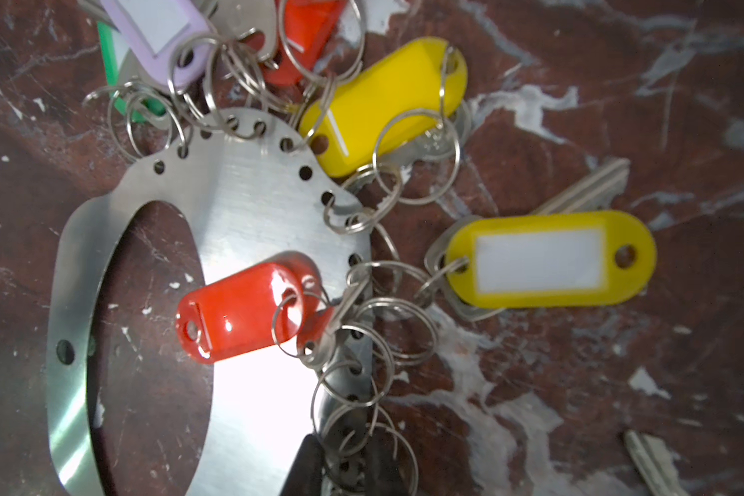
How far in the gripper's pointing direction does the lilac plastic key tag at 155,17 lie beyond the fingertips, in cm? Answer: Approx. 6.0 centimetres.
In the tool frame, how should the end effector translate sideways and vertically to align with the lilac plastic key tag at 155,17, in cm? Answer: To line the gripper up with the lilac plastic key tag at 155,17 in its own frame, it should move 5.4 centimetres to the left and 10.2 centimetres up.
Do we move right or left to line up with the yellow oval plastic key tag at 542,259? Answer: Looks like right.
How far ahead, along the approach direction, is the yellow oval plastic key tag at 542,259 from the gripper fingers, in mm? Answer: Close to 15 millimetres.
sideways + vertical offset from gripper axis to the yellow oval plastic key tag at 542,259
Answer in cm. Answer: Shift 5.3 centimetres to the right and 4.8 centimetres up.
